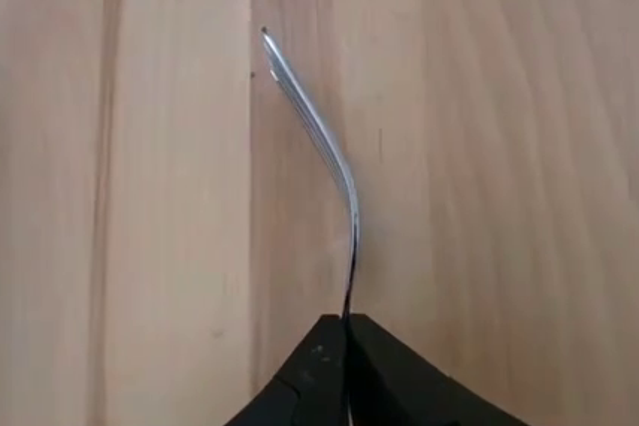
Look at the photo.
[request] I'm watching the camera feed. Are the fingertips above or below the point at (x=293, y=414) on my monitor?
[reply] above
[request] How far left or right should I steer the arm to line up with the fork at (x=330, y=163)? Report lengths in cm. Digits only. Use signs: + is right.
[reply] -0.1
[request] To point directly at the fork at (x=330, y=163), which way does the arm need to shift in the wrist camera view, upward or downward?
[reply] up
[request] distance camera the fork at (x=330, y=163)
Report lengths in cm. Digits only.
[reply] 13.6
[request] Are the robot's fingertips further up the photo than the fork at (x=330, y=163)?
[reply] no
